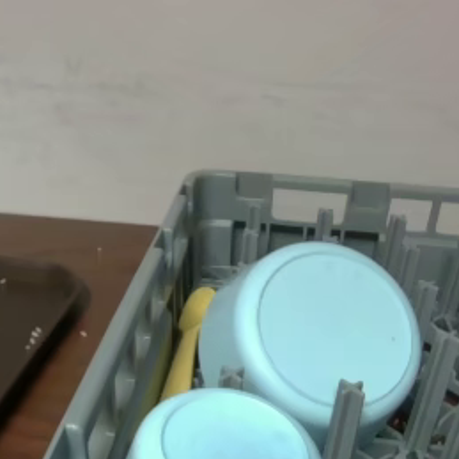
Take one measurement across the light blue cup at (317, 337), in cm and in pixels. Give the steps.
Physical span ≈ 10.6 cm
Edge pixels: (224, 287), (409, 387)
Span in pixels = √((409 − 224)² + (387 − 287)²) = 210 px
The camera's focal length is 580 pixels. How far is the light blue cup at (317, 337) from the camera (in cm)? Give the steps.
Distance from the camera = focal length × physical span / span in pixels = 580 × 10.6 / 210 = 29.3 cm
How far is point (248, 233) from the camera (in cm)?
49.4
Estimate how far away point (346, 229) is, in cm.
48.2
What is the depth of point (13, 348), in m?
0.418
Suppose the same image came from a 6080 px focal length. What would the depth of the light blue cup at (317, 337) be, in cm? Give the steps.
Distance from the camera = focal length × physical span / span in pixels = 6080 × 10.6 / 210 = 306.9 cm
